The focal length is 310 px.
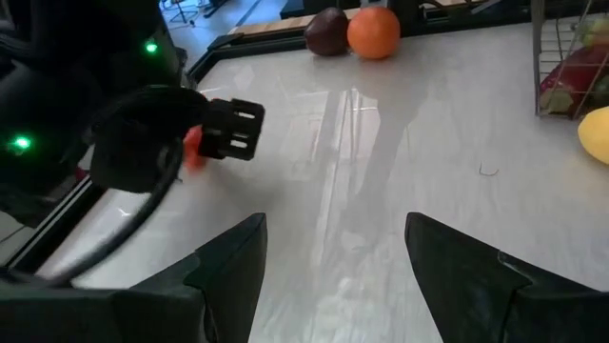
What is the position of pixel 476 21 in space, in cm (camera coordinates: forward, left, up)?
(47.0, -26.0, 23.5)

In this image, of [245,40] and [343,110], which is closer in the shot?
[343,110]

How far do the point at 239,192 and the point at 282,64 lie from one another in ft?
0.962

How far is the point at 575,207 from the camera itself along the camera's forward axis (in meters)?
0.236

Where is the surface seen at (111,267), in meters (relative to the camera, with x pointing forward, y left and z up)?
(0.293, 0.188, -0.089)

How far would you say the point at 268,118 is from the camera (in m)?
0.418

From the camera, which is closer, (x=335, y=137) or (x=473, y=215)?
(x=473, y=215)

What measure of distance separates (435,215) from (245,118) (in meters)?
0.190

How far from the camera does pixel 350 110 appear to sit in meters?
0.390

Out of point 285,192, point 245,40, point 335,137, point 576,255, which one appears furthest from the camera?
point 245,40

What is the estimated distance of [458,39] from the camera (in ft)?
1.518

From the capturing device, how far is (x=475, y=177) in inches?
10.88

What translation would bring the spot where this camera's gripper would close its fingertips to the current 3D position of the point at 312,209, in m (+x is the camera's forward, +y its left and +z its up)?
(0.181, 0.005, -0.014)

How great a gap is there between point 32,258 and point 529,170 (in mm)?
482

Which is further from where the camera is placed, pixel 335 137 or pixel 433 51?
pixel 433 51

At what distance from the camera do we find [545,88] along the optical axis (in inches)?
11.58

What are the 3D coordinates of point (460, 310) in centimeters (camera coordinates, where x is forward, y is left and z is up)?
(7.4, -3.7, -3.3)

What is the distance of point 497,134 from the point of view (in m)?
0.307

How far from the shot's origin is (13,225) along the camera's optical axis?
5.646ft

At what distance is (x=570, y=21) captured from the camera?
1.423 ft

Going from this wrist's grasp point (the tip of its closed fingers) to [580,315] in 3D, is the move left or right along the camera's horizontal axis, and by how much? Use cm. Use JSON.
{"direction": "right", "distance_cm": 3.0}

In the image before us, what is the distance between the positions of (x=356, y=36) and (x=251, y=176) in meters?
0.263

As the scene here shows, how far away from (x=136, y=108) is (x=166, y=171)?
5.3 centimetres

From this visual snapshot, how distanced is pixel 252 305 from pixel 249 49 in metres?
0.572

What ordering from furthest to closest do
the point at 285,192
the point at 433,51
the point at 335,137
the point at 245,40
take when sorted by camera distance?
the point at 245,40, the point at 433,51, the point at 335,137, the point at 285,192

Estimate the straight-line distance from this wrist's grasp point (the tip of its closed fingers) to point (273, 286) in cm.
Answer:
15.6

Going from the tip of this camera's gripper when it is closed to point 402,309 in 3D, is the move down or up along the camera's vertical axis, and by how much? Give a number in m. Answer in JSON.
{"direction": "down", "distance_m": 0.074}
